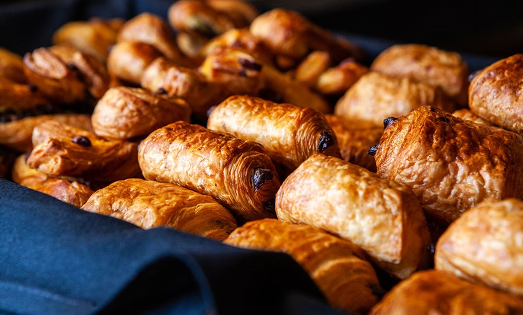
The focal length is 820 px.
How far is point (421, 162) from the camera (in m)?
0.411
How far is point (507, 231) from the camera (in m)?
0.345
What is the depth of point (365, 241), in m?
0.389
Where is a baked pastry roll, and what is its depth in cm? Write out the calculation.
Location: (163, 207)
Edge pixels: (93, 194), (235, 222)
Size in the image = √((235 - 93)² + (222 - 194)²) = 145 px
True size ≈ 7.5 cm
Distance from the camera = focal length · true size / size in the image = 820 · 7.5 / 145 = 42.4 cm
